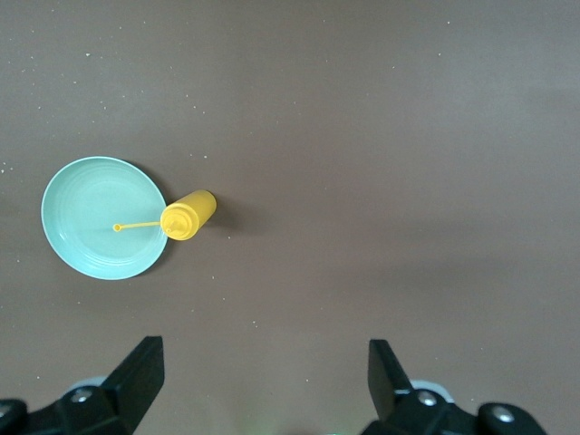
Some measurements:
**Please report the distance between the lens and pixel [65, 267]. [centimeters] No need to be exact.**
It's about 59 cm away.

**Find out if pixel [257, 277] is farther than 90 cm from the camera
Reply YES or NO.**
NO.

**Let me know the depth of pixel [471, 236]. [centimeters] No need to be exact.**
Its depth is about 59 cm.

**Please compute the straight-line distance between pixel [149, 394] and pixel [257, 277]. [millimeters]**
Just about 461 mm.

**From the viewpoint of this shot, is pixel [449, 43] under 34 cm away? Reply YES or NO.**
NO.

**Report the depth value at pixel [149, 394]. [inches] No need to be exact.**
5 in from the camera.

